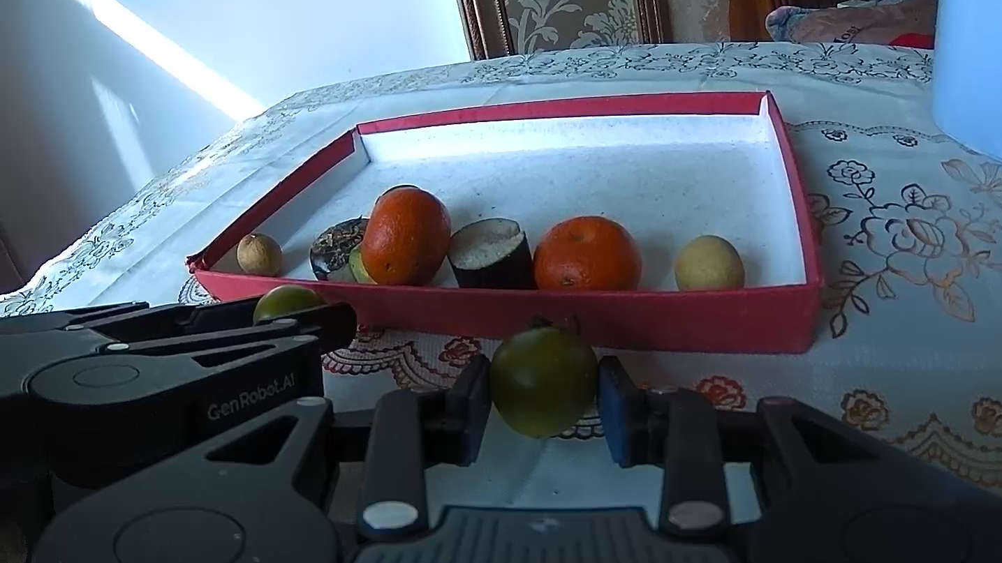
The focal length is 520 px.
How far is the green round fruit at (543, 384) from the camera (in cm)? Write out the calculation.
True size ≈ 3.0 cm
Opposite edges: (543, 326), (543, 437)
Apparent size = 437 - 326 = 111 px
Distance = focal length * true size / apparent size = 520 * 3.0 / 111 = 14.1 cm
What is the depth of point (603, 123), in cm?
34.1
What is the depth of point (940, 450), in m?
0.121
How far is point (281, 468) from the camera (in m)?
0.062
